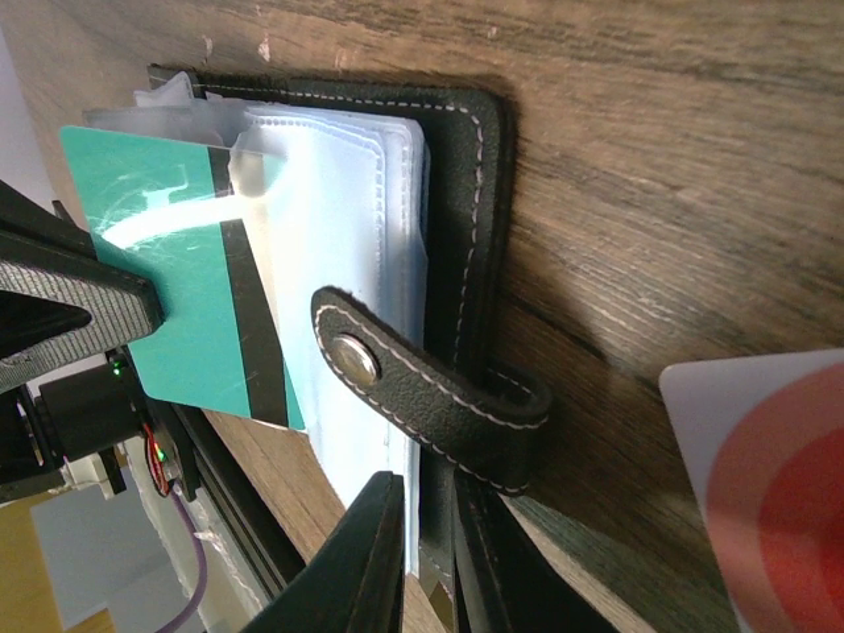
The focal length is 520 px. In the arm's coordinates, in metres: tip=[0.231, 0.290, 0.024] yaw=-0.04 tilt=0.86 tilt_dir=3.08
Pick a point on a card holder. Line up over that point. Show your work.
Card holder: pixel (479, 412)
Spot straight below the gripper: (450, 488)
Error right in the picture ≈ 0.014 m
Error up in the picture ≈ 0.029 m
Picture right, in the arm's axes = (cos(yaw), sin(yaw)) = (cos(-0.04), sin(-0.04)) = (0.999, -0.040)
Picture up, in the arm's axes = (-sin(yaw), cos(yaw)) = (0.040, 0.999)
Move = error right · picture right + error up · picture up = 0.014 · (0.999, -0.040) + 0.029 · (0.040, 0.999) = (0.015, 0.028) m
New position = tip + move = (0.231, 0.290) + (0.015, 0.028) = (0.246, 0.318) m
Distance to move = √(0.015² + 0.028²) = 0.032 m
Lined up already (within 0.02 m)? 0.032 ≥ 0.02, so no
